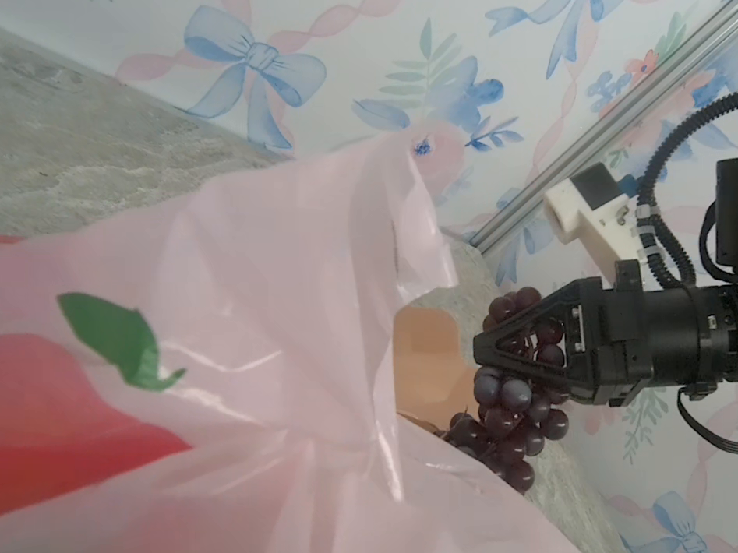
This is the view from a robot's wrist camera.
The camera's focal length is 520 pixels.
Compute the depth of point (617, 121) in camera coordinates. About 31.7 in.
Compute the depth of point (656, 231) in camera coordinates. About 12.1 in.
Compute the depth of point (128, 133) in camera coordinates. About 20.2 in.
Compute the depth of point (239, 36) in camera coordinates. About 22.5 in.
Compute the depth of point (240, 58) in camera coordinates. About 23.2 in.
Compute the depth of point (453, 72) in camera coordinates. About 26.7 in.
